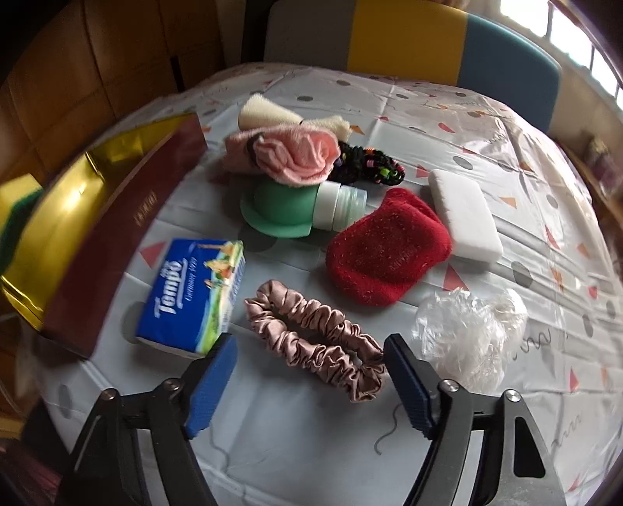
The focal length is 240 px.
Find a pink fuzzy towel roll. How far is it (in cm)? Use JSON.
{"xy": [297, 155], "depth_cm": 13.7}
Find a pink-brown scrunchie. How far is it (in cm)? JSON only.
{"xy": [329, 362], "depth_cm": 11.4}
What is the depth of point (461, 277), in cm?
16.0
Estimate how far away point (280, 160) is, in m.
0.138
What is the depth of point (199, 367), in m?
0.082
